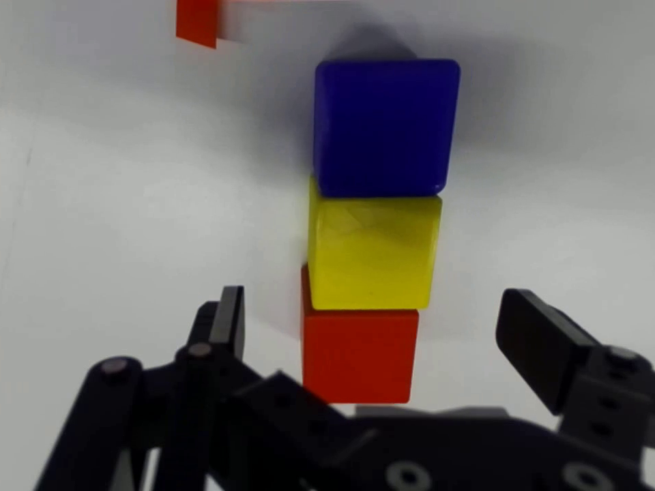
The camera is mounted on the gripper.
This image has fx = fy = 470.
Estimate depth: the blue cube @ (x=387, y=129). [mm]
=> 175
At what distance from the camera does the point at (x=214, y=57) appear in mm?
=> 205
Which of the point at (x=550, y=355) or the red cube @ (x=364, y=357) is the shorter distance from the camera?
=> point at (x=550, y=355)
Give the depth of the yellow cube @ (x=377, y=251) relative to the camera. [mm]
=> 193
